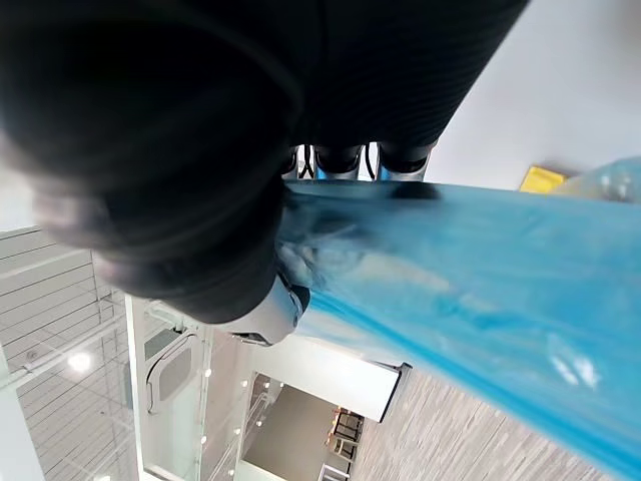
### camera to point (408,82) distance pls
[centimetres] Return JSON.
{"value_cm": 6}

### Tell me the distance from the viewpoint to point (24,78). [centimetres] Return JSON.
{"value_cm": 4}

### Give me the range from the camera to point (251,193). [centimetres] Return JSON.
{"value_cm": 6}

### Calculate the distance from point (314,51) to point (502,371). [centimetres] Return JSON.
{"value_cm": 9}

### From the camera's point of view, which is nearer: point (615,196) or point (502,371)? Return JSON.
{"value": "point (502,371)"}

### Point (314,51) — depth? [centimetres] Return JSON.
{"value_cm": 5}

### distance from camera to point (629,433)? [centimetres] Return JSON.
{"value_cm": 7}

